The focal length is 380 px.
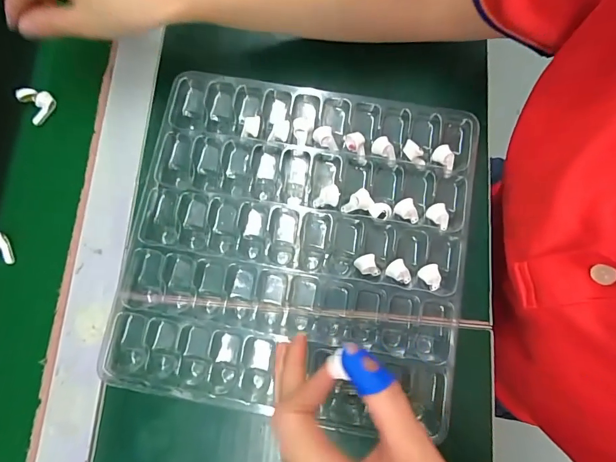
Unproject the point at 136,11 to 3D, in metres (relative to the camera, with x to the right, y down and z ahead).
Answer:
(-0.124, -0.158, 0.272)

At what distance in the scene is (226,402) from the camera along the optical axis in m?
0.263

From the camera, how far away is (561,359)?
22.7cm

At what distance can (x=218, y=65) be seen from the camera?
13.99 inches

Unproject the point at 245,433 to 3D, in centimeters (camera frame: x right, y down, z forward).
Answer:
(-4.8, 15.5, 28.8)

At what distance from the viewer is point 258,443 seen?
285 mm

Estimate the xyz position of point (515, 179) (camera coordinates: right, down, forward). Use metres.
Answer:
(0.149, -0.037, 0.270)

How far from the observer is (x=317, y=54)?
35.6cm

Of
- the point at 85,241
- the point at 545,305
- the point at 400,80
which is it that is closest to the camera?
the point at 545,305

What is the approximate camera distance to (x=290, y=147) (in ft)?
0.983

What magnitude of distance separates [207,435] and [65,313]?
15.2 centimetres

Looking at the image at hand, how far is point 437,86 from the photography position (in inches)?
14.25

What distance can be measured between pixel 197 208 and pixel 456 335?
228 mm

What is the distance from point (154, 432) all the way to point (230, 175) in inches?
8.19

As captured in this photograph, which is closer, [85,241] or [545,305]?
[545,305]

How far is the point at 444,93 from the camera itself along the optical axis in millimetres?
364

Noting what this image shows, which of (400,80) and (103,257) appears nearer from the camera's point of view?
(103,257)

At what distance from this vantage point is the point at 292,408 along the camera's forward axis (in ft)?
0.554

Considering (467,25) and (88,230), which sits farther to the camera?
(88,230)

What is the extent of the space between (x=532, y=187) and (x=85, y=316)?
0.349 meters

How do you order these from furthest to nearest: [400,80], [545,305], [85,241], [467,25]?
[400,80]
[85,241]
[467,25]
[545,305]

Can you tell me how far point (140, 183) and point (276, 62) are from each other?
17.0cm

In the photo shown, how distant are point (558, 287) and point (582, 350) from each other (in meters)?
0.036
